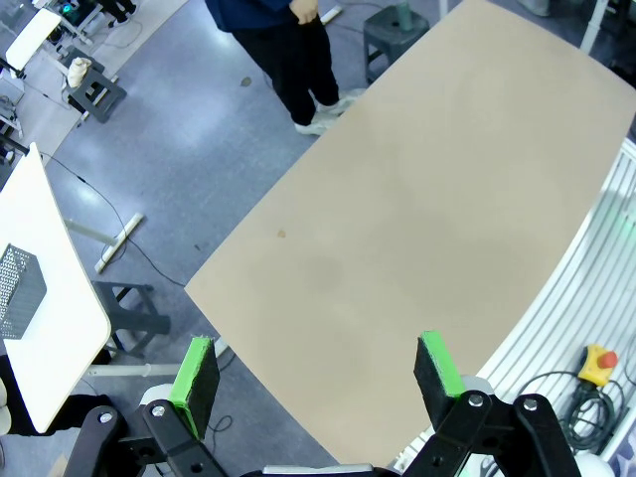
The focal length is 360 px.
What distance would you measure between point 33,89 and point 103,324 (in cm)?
470.8

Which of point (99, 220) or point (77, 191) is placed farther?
point (77, 191)

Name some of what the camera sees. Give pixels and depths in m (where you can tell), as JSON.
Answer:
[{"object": "beige tabletop", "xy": [417, 229], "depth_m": 0.716}, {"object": "paler mesh basket", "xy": [20, 288]}]

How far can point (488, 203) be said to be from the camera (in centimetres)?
68.8

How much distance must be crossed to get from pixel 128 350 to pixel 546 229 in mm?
2090

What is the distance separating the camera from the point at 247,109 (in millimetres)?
2089

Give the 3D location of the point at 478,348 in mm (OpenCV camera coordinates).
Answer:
(307, 195, 619)

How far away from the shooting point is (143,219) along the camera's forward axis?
2.090 metres

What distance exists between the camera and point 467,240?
68.1 centimetres

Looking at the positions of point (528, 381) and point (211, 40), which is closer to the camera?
point (528, 381)

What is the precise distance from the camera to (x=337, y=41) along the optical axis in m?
2.078

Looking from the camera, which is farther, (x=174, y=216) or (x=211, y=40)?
(x=211, y=40)

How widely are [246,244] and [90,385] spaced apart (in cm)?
190.4

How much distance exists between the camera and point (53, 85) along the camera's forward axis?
3.191 m

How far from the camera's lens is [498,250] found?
0.658m

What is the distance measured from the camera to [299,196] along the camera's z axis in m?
0.809

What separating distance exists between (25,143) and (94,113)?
1.585m

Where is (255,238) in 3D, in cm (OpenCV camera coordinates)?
(-13.7, -1.7, 80.8)
